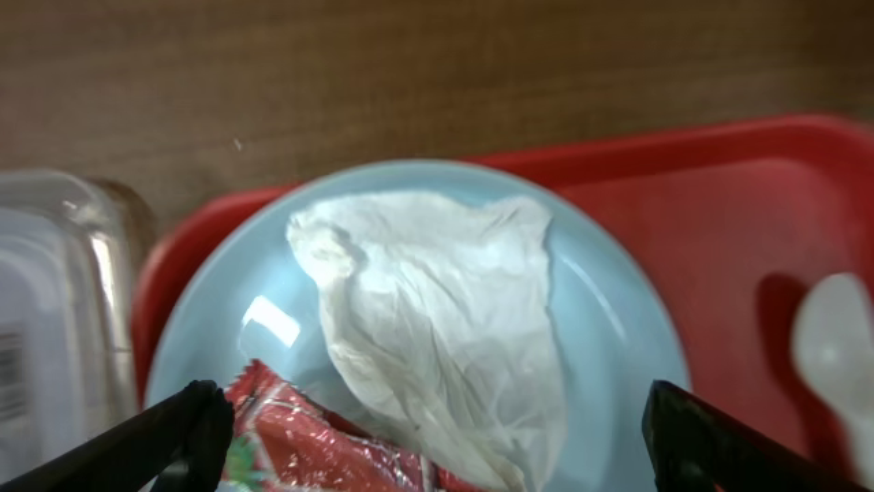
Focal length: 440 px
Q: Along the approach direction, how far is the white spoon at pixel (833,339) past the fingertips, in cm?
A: 7.6 cm.
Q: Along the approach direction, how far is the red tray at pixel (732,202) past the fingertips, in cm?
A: 11.1 cm.
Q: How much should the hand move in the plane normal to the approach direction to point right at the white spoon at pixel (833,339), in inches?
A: 6.5 in to the right and 1.6 in down.
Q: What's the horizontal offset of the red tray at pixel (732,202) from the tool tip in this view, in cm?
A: 12.9 cm to the right.
